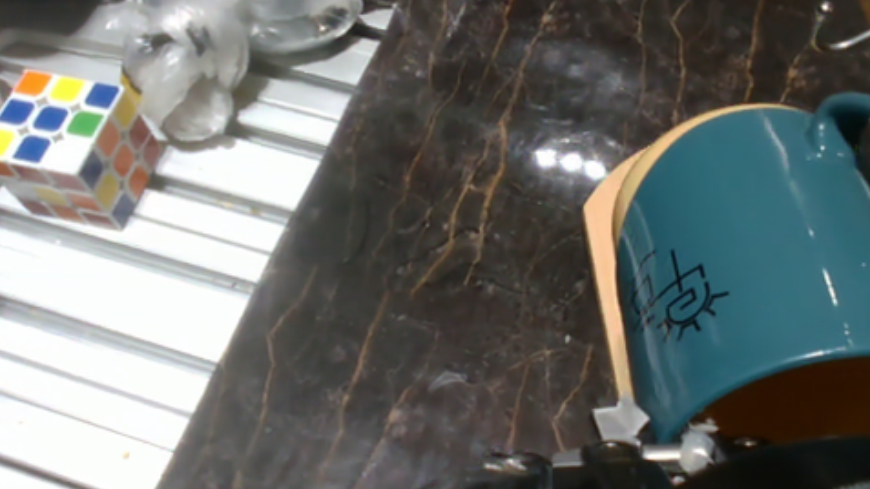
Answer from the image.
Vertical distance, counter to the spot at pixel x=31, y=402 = 0.0 centimetres.
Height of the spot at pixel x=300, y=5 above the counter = 3.2 centimetres.
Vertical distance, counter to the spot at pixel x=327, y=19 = 1.9 centimetres.
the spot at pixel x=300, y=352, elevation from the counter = 0.0 centimetres.
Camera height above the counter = 37.8 centimetres.
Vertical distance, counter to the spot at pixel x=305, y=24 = 2.3 centimetres.
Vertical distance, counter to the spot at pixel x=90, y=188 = 3.9 centimetres.
